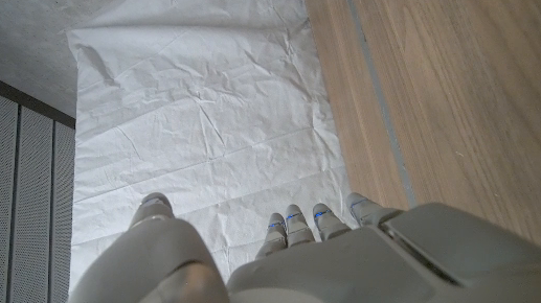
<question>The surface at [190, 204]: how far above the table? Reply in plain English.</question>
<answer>Relative to the table, the height of the surface at [190, 204] is 16.3 in.</answer>
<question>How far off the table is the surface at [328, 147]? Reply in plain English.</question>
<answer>The surface at [328, 147] is 1.0 in above the table.</answer>
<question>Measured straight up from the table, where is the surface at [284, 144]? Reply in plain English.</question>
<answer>Relative to the table, the height of the surface at [284, 144] is 5.2 in.</answer>
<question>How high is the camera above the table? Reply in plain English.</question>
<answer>The camera is 5.8 in above the table.</answer>
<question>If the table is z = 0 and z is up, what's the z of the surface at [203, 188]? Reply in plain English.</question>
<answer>Relative to the table, the height of the surface at [203, 188] is 14.6 in.</answer>
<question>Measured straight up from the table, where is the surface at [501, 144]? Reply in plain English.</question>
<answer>Measured up from the table, the surface at [501, 144] is at 0.0 in.</answer>
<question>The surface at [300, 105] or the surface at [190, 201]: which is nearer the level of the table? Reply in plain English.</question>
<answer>Of the surface at [300, 105] and the surface at [190, 201], the surface at [300, 105] is lower.</answer>
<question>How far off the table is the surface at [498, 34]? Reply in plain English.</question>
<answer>Measured up from the table, the surface at [498, 34] is at 0.0 in.</answer>
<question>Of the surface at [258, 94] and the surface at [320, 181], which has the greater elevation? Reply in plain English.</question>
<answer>Of the surface at [258, 94] and the surface at [320, 181], the surface at [258, 94] is higher.</answer>
